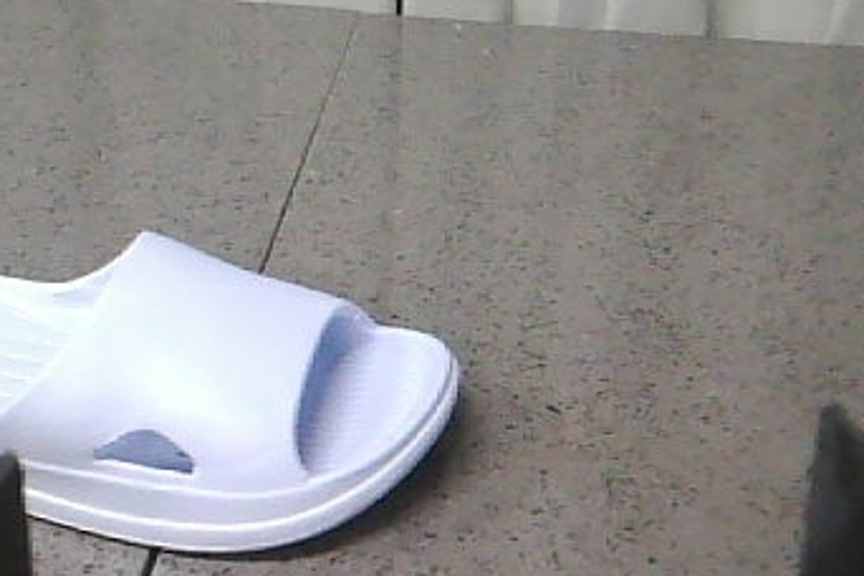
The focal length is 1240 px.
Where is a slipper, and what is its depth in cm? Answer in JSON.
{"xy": [190, 402], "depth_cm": 39.6}
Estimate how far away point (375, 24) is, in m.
0.77
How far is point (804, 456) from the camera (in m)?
0.44
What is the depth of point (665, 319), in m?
0.51
